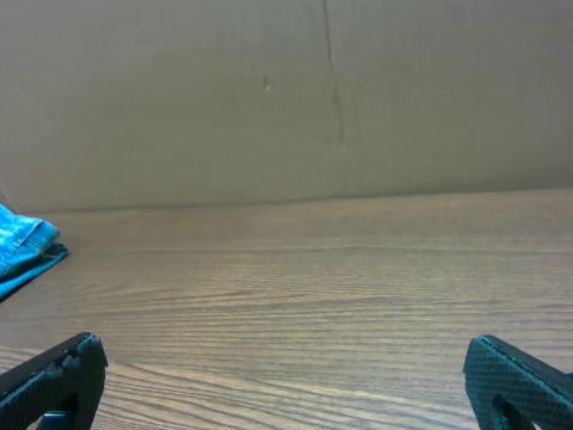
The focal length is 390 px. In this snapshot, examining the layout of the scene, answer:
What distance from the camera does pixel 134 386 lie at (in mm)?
352

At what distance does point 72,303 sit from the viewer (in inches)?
19.82

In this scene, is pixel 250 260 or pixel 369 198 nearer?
pixel 250 260

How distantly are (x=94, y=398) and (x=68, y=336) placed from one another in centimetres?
41.4

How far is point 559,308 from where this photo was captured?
1.122 feet

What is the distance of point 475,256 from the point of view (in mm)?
433

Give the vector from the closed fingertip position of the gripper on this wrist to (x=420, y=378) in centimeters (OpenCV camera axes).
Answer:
(10.7, 9.4, 21.0)

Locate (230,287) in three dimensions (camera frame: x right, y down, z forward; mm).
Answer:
(-67, 87, 469)

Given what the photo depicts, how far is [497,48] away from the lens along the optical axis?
0.48 meters

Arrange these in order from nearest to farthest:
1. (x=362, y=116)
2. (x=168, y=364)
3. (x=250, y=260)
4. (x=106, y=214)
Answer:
(x=168, y=364)
(x=250, y=260)
(x=362, y=116)
(x=106, y=214)

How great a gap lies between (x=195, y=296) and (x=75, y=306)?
0.545 feet

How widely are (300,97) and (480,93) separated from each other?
0.805 feet

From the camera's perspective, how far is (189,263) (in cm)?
54.1

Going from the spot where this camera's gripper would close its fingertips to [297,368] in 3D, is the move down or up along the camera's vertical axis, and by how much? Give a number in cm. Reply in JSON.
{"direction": "down", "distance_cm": 9.9}

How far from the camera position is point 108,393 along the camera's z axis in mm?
350

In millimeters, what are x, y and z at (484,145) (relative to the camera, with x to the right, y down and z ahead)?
(278, -98, 544)

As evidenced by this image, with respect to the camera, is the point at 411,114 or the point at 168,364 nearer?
the point at 168,364

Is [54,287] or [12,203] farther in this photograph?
[12,203]

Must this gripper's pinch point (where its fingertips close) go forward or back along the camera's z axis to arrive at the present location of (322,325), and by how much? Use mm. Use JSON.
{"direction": "forward", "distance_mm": 286}

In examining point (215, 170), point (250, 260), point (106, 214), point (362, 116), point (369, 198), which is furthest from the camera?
point (106, 214)

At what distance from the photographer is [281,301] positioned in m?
0.43

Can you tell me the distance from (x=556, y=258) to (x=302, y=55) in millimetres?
398

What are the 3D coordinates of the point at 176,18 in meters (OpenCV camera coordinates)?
(-0.161, -0.286, 0.559)

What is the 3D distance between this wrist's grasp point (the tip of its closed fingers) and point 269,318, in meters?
0.32

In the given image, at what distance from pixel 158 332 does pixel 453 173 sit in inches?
18.09

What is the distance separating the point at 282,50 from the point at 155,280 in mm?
361

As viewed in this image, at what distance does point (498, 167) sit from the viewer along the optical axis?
554mm
